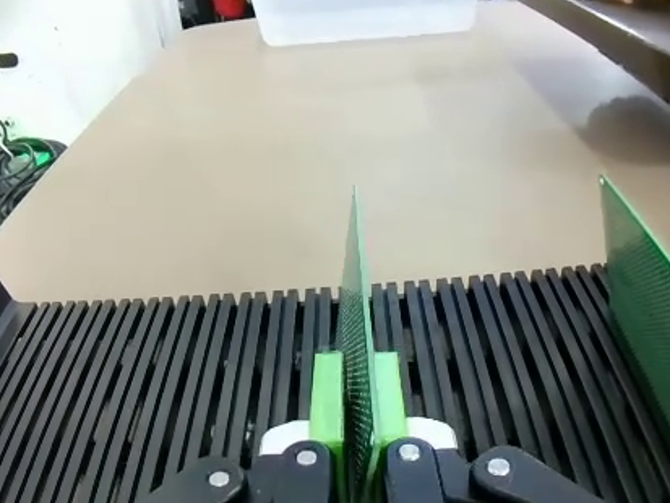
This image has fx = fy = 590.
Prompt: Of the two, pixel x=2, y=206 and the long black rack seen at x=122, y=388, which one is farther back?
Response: pixel x=2, y=206

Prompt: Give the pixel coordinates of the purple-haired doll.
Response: purple-haired doll not visible

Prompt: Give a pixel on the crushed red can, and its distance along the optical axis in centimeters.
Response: can't see any crushed red can

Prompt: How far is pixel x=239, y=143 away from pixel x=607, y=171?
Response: 28.8 centimeters

